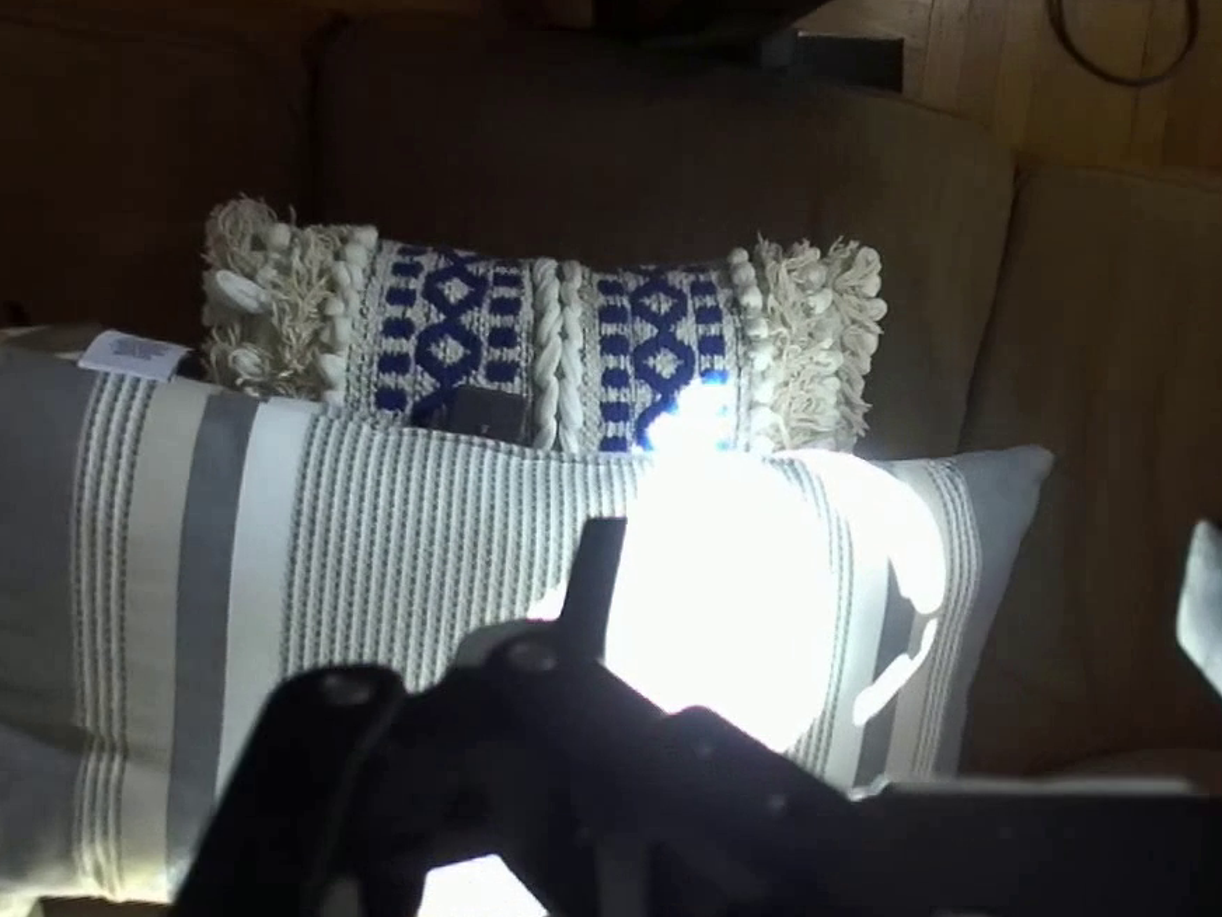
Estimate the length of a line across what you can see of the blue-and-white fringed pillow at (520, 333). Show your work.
Actual span ~ 44.0 cm
Opposite edges: (206, 312), (870, 357)
Span in the image = sqrt((870 - 206)**2 + (357 - 312)**2) = 666 px
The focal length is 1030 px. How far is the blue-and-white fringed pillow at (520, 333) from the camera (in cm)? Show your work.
Distance from the camera = focal length * actual span / span in the image = 1030 * 44.0 / 666 = 68.0 cm
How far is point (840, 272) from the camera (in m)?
0.735
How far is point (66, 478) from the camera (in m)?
0.485
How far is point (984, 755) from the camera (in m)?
0.994
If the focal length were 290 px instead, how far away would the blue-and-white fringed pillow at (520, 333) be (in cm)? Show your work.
Distance from the camera = focal length * actual span / span in the image = 290 * 44.0 / 666 = 19.2 cm
